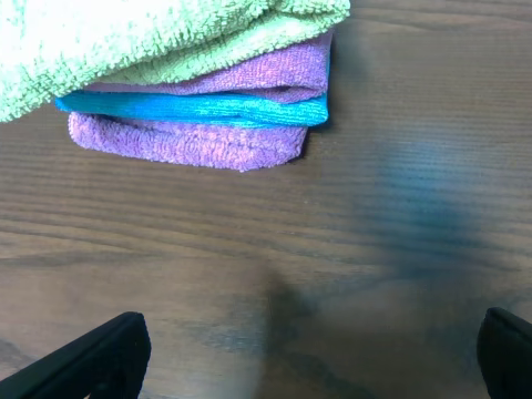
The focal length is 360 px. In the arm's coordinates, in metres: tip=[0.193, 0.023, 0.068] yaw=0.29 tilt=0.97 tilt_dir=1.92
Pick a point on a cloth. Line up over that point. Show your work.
Cloth: at (223, 147)
Going straight down, the gripper lands at: (317, 358)
Offset right in the image: about -0.055 m
Offset up in the image: about 0.116 m
Image right, in the arm's axes = (cos(yaw), sin(yaw)) = (cos(0.29), sin(0.29)) = (0.958, 0.286)
Image up, in the arm's axes = (-sin(yaw), cos(yaw)) = (-0.286, 0.958)
Move = offset right * image right + offset up * image up = -0.055 * (0.958, 0.286) + 0.116 * (-0.286, 0.958) = (-0.086, 0.095) m
New position = tip + move = (0.193, 0.023) + (-0.086, 0.095) = (0.107, 0.118) m
Length of the move = sqrt((-0.086)^2 + 0.095^2) = 0.128 m
Lined up before moving (within 0.02 m)? 0.128 >= 0.02, so no
